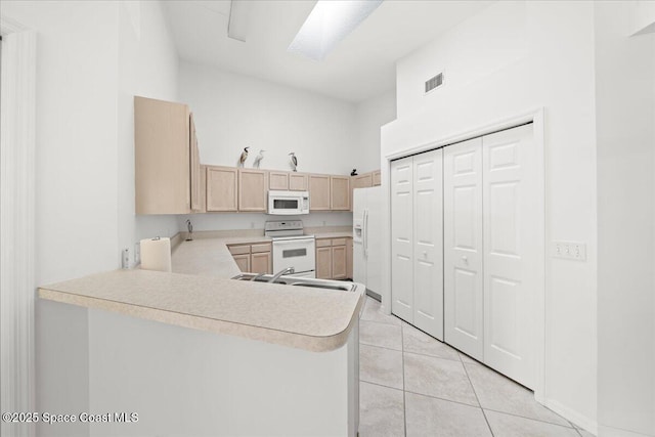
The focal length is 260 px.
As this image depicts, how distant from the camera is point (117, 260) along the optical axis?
134 centimetres

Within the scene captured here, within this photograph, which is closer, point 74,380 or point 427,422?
point 74,380

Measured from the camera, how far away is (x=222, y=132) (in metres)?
4.41

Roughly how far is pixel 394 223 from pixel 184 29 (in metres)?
3.61

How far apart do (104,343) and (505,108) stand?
2887 mm

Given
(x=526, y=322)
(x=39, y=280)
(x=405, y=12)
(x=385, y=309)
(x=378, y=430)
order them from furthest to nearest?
1. (x=385, y=309)
2. (x=405, y=12)
3. (x=526, y=322)
4. (x=378, y=430)
5. (x=39, y=280)

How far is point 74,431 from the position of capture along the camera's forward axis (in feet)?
3.72

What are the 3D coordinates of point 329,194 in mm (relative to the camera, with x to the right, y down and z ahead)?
(30, -465, 5105)

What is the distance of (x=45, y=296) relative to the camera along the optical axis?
3.40ft

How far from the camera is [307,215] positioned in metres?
5.28

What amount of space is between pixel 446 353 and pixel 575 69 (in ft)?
8.01

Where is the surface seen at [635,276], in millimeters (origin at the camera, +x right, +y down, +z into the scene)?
(1773, 336, 1491)

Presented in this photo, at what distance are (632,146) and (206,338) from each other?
2439mm

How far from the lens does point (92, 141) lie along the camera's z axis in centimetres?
124

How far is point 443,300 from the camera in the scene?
107 inches

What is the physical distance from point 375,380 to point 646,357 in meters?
1.64

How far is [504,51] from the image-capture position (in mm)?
2549

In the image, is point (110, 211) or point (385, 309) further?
point (385, 309)

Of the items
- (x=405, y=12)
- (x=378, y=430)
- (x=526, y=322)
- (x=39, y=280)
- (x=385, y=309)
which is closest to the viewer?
(x=39, y=280)

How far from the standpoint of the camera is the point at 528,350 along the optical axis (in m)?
1.94

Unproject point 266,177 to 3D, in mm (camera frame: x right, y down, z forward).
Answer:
(-1058, -711, 4496)

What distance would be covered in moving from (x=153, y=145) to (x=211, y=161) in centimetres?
279

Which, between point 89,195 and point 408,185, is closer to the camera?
point 89,195
